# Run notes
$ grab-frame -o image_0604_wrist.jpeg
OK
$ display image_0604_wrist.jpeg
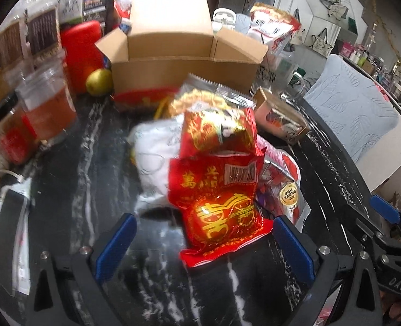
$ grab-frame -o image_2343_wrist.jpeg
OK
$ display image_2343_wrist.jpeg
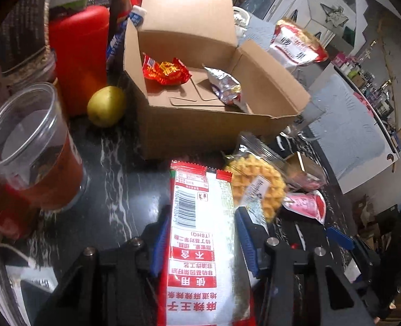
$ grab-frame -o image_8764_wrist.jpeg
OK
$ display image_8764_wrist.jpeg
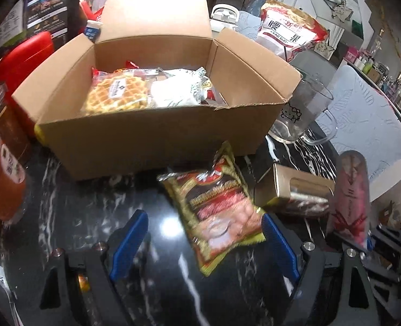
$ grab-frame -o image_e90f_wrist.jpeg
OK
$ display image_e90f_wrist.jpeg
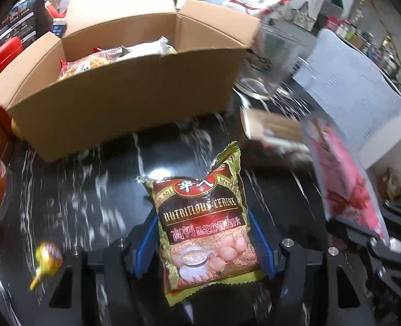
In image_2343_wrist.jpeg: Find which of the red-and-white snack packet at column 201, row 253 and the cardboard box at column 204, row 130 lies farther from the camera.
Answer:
the cardboard box
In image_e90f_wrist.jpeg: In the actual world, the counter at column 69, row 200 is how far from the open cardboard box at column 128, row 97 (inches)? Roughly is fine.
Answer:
~4 inches
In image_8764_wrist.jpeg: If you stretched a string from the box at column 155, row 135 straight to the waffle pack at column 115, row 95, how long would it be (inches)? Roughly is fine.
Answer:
~4 inches
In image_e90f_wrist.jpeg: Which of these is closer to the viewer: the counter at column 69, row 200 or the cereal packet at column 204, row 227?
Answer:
the cereal packet
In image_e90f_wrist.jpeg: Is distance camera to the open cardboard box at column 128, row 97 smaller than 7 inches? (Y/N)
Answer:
Y
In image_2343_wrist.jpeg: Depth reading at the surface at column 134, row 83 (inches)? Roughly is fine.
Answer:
~4 inches
